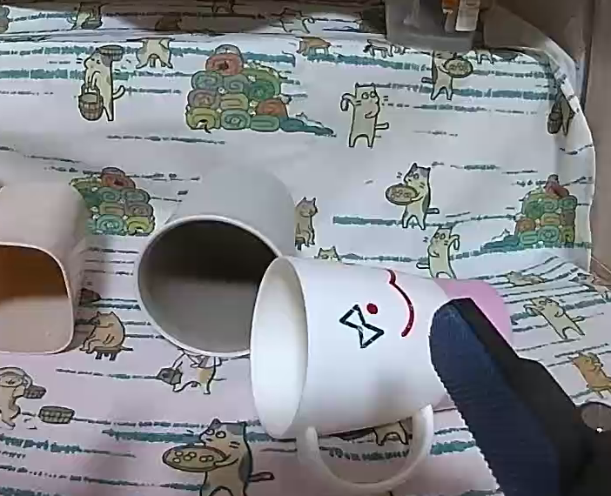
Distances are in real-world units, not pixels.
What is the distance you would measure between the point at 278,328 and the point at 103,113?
0.208 metres

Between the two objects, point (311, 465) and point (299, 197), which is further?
point (299, 197)

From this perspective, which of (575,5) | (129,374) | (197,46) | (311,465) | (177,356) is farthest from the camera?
(575,5)

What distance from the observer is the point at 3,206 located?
280 millimetres

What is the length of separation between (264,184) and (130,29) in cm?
20.3

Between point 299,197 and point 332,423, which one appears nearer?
point 332,423

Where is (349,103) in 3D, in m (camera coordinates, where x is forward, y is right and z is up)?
(0.386, 0.034, 0.105)

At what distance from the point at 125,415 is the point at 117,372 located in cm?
3.3

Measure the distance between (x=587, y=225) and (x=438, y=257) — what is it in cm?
13.8

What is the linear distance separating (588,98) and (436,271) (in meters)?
0.202

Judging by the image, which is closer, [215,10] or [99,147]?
[99,147]

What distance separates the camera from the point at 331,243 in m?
0.426

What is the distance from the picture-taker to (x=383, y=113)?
39.7 cm

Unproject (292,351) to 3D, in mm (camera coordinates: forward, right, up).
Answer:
(260, -6, -51)

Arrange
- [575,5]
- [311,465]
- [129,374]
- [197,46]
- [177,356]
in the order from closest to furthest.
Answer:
1. [311,465]
2. [129,374]
3. [177,356]
4. [197,46]
5. [575,5]

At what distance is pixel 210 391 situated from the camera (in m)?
0.258

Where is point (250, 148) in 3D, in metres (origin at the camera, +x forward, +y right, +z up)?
(0.386, -0.040, 0.073)

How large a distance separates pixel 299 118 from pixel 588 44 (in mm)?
269

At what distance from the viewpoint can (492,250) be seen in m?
0.451

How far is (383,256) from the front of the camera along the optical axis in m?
0.432

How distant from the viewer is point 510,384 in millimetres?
83

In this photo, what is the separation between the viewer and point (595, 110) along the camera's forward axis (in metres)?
0.404

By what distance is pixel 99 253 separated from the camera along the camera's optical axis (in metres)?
0.368
